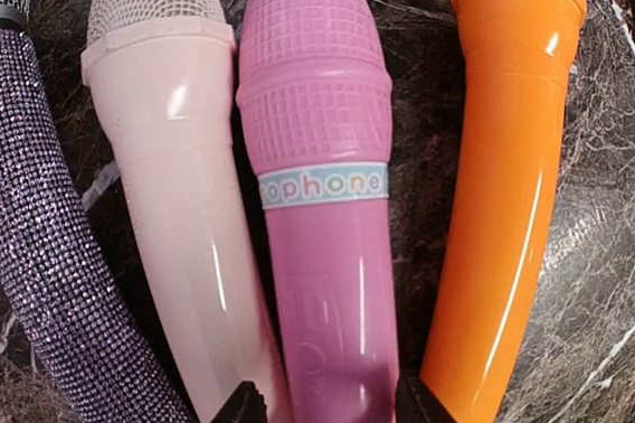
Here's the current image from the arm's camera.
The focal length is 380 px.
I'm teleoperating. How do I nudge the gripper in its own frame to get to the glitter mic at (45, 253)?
left by 8.3 centimeters; up by 3.4 centimeters; forward by 1.3 centimeters
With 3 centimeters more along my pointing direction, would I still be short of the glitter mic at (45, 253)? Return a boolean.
false
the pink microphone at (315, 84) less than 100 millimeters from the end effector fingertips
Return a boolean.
true
